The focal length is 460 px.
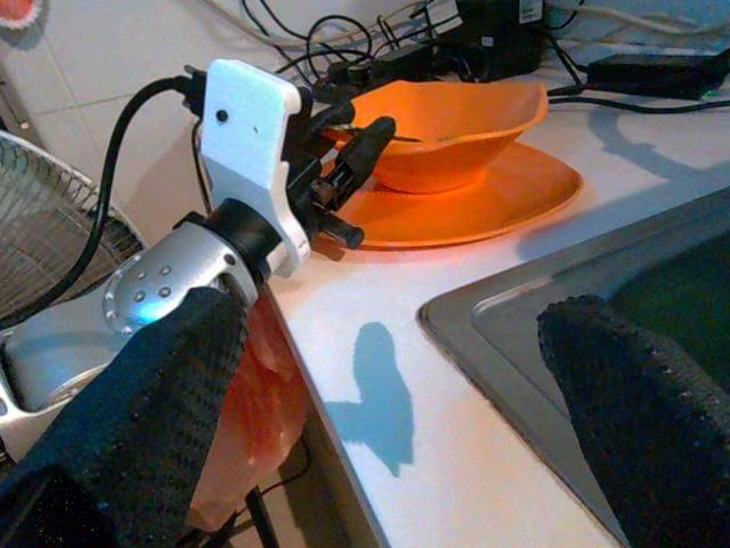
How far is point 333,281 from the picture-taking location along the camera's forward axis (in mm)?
292

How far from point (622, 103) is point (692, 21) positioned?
122 millimetres

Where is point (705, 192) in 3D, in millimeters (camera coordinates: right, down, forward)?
(236, -53, 316)

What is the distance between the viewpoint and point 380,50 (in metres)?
0.77

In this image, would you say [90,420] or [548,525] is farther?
[548,525]

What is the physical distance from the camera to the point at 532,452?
0.17 m

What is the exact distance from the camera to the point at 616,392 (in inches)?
2.96

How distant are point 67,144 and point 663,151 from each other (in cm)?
77.5

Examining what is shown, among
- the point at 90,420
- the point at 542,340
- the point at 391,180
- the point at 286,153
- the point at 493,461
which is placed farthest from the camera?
the point at 391,180

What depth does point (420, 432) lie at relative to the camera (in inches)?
7.44

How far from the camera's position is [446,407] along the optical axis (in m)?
0.20

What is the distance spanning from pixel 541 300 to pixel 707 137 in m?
0.28

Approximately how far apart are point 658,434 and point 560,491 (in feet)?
0.36

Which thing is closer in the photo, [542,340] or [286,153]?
[542,340]

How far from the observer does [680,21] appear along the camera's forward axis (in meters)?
0.50

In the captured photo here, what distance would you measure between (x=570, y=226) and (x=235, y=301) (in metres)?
0.26

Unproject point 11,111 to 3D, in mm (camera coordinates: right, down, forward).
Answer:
(-513, -229, 663)

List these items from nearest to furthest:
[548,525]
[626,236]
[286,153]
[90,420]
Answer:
1. [90,420]
2. [548,525]
3. [286,153]
4. [626,236]

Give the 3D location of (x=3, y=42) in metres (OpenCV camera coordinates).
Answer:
(-0.489, -0.307, 0.621)

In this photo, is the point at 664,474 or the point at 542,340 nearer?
the point at 664,474

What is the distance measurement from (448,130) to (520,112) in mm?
73

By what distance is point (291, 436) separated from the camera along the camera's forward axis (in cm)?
48.1

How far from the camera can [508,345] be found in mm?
219
